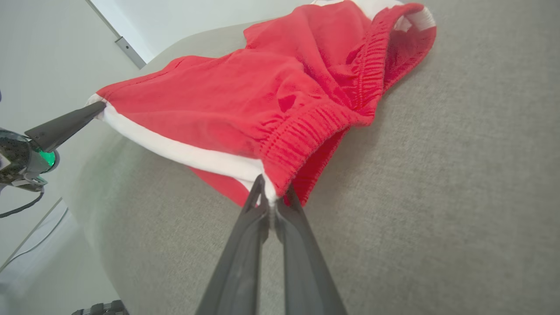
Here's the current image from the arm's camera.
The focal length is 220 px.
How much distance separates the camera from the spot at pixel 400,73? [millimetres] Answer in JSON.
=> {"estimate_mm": 173}
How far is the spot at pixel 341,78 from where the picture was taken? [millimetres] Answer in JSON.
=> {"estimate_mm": 181}
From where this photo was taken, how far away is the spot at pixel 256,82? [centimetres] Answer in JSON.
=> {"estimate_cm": 21}
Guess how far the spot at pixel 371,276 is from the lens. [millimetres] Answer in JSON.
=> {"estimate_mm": 109}
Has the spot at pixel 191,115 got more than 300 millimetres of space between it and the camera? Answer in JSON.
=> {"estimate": false}
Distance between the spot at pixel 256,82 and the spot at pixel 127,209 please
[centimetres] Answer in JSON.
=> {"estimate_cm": 19}
